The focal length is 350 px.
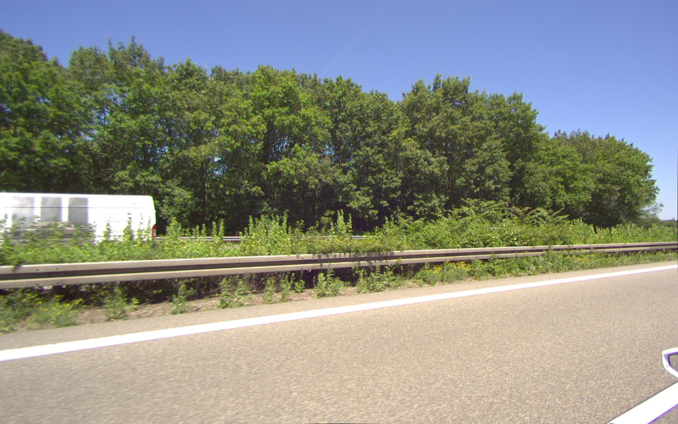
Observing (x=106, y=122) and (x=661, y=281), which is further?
(x=106, y=122)

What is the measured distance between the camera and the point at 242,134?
32369mm

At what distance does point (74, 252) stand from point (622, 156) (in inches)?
2819

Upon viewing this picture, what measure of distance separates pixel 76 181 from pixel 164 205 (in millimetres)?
25986

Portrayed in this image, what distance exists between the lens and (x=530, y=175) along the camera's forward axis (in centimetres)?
4719

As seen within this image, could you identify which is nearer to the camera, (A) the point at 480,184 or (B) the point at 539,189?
(A) the point at 480,184

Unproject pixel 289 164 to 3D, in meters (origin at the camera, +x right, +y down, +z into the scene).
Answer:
(-4.89, -4.56, 32.73)

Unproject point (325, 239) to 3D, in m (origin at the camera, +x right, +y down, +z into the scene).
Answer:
(-0.36, 0.54, 7.68)

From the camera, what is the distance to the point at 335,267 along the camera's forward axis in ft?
26.6

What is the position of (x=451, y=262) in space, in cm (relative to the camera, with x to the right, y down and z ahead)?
(280, 117, 888)

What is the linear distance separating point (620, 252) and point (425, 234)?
8.84 m

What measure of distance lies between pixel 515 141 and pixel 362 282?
166 ft

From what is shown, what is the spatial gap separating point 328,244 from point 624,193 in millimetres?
68495

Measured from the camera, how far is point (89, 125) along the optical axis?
30420 millimetres

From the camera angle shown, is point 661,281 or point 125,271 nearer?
point 125,271

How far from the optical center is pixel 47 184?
1346 inches

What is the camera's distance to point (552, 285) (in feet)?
25.4

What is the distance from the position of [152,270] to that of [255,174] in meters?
28.7

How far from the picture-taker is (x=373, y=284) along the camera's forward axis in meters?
7.18

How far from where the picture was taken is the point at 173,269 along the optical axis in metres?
5.73

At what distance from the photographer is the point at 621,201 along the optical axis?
65.1 meters

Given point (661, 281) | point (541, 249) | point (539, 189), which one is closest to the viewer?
point (661, 281)

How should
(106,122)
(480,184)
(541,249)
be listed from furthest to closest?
(480,184), (106,122), (541,249)
